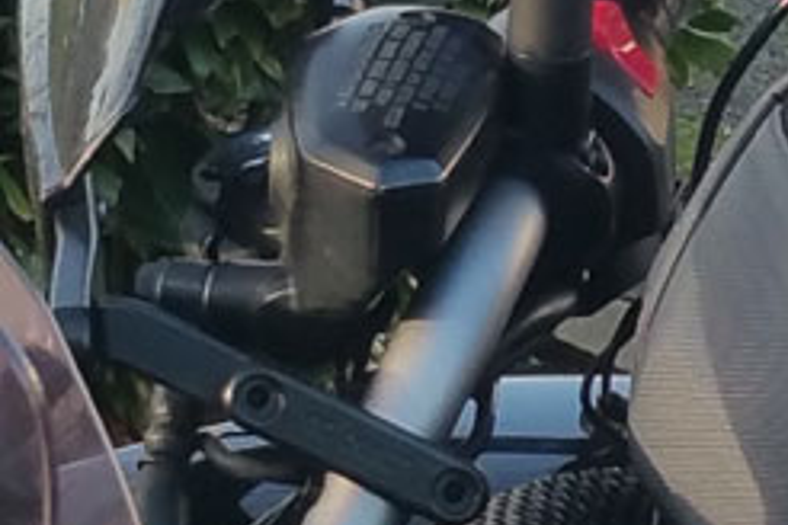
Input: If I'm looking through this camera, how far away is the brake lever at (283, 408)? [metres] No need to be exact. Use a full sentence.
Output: The brake lever at (283, 408) lies at roughly 1.4m from the camera.
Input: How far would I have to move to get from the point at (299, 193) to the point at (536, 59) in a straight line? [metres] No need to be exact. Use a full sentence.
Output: The point at (536, 59) lies at a distance from the point at (299, 193) of about 0.1m.
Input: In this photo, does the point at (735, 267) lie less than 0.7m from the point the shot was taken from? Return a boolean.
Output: False
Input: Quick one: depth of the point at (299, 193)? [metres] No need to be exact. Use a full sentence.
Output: Along the camera's viewing axis, the point at (299, 193) is 1.4m out.
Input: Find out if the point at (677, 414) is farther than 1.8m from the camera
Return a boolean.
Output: False
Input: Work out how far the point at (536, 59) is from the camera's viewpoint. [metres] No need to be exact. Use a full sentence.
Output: The point at (536, 59) is at a depth of 1.5m.
